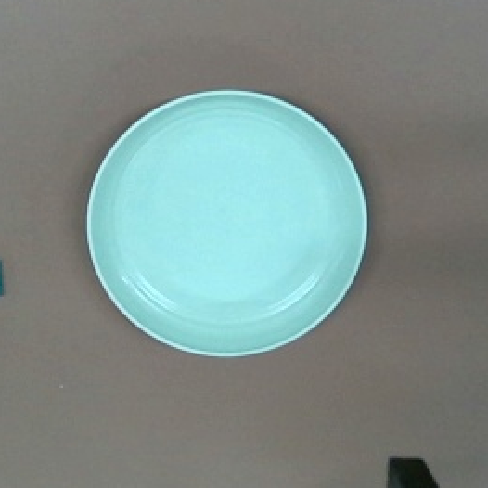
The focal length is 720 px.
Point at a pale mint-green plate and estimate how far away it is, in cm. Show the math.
Location: (229, 208)
Opposite edges: (88, 223), (366, 223)
Span in pixels = 366 - 88 = 278 px
Actual span: about 19.7 cm
Depth = focal length * actual span / span in pixels = 720 * 19.7 / 278 = 51.0 cm
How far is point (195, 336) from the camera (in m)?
0.54
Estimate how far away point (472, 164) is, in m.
0.52
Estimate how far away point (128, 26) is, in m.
0.49
